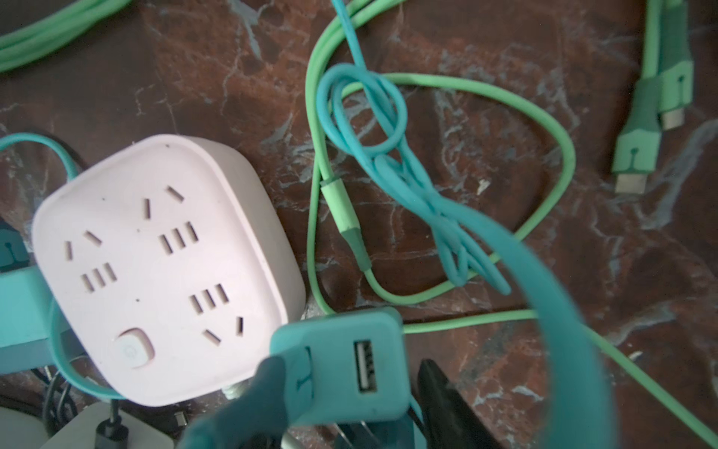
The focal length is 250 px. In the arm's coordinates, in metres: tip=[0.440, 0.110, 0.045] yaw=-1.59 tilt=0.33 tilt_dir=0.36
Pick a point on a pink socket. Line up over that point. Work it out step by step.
Pink socket: at (163, 268)
Where the gripper would land: (346, 370)
Error right in the image ≈ -0.075 m
Error up in the image ≈ 0.033 m
Image right, in the arm's axes = (cos(yaw), sin(yaw)) = (cos(-1.59), sin(-1.59)) = (-0.019, -1.000)
Image up, in the arm's axes = (-sin(yaw), cos(yaw)) = (1.000, -0.019)
Move = error right × image right + error up × image up = -0.075 × (-0.019, -1.000) + 0.033 × (1.000, -0.019) = (0.034, 0.074) m
New position = tip + move = (0.440, 0.110) + (0.034, 0.074) = (0.474, 0.184) m
Length of the move = √(0.034² + 0.074²) = 0.081 m
Lined up to begin with (within 0.02 m)? 0.081 ≥ 0.02, so no
